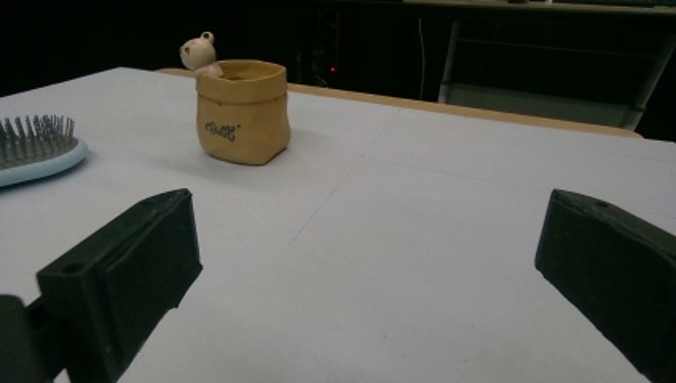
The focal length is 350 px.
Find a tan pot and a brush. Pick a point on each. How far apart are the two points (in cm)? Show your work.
Tan pot: at (243, 117), depth ≈ 28.6 cm
Brush: at (40, 147), depth ≈ 29.1 cm
Difference across the image ≈ 17.5 cm
Depth difference = 29.1 - 28.6 = 0.5 cm
Straight-line distance = sqrt(difference across the image^2 + depth difference^2) = sqrt(17.5^2 + 0.5^2) = 17.5 cm
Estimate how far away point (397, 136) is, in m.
0.37
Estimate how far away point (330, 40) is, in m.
2.02
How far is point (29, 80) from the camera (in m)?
1.07
